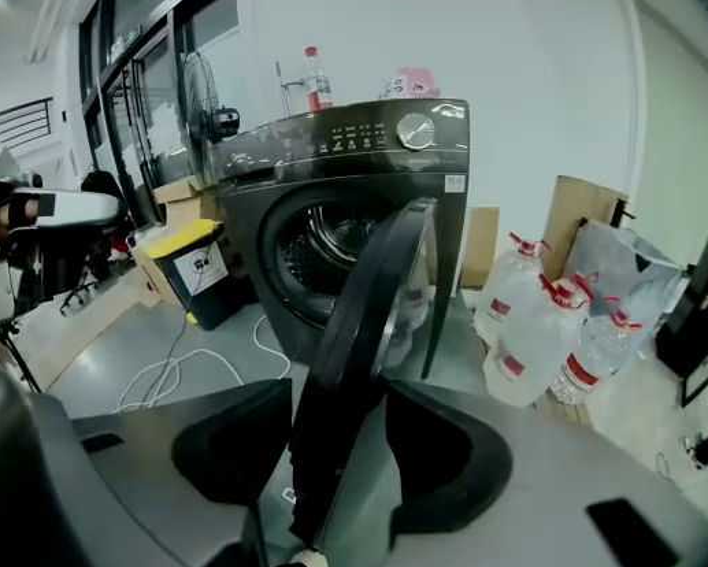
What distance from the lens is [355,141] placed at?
33.4 cm

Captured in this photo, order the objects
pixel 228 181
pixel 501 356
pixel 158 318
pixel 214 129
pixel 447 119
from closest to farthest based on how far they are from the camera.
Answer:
1. pixel 447 119
2. pixel 228 181
3. pixel 501 356
4. pixel 214 129
5. pixel 158 318

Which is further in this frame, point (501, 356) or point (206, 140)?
point (206, 140)

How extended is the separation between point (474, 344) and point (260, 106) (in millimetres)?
1684

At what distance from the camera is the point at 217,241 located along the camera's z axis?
3.041 feet

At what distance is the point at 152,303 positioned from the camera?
4.040 ft

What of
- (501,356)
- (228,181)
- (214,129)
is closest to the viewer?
(228,181)

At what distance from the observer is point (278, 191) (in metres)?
0.418

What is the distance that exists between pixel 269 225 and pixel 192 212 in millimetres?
1202

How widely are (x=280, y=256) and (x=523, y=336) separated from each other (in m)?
0.819

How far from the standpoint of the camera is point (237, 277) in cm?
145.1

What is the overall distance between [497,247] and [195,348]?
5.791ft

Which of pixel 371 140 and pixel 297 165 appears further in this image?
pixel 297 165

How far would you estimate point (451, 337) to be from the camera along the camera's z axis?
956mm

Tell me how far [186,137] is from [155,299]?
4.138 ft

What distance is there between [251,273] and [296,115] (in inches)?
18.13

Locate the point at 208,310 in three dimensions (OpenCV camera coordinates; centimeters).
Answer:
(-80.0, 15.3, 99.4)

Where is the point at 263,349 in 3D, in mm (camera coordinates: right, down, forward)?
(-437, 326, 932)

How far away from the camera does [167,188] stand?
1.099m

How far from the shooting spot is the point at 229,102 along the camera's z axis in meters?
0.863

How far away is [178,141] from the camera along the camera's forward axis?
1312 millimetres

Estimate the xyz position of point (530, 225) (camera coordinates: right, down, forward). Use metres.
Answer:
(1.019, -0.325, 0.967)
